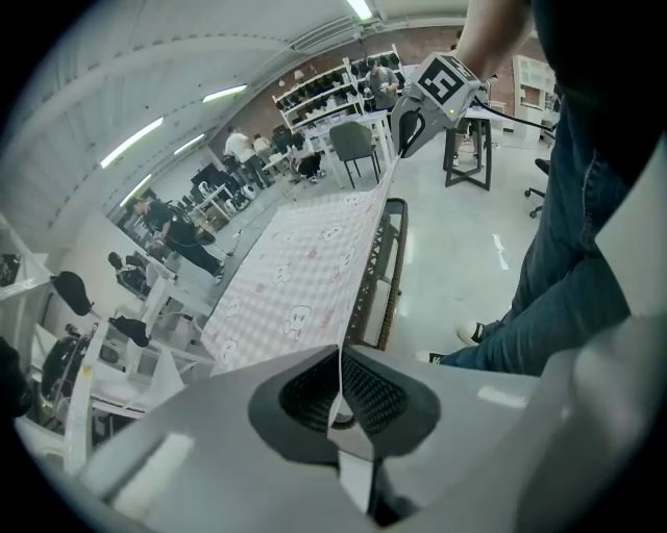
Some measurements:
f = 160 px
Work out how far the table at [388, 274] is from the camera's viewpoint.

14.1 inches

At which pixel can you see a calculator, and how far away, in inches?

not visible

